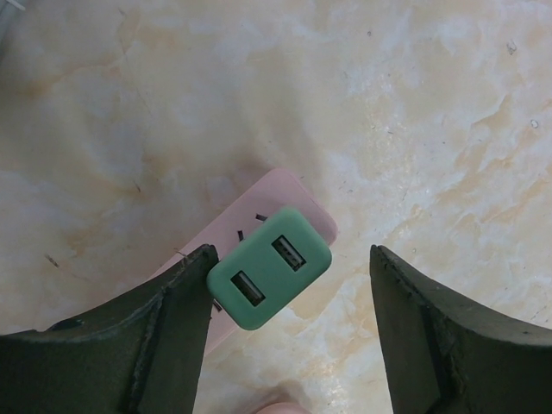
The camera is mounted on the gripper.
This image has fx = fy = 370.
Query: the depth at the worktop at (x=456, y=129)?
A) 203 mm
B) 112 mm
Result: A
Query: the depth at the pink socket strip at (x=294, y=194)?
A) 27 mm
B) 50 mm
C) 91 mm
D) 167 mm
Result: D
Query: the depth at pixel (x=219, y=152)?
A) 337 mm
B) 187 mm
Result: B
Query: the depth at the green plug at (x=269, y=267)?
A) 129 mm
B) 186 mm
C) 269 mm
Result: A
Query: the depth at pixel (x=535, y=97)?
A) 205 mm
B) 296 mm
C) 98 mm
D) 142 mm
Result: A
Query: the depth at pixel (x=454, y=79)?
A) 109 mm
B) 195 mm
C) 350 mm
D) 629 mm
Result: B
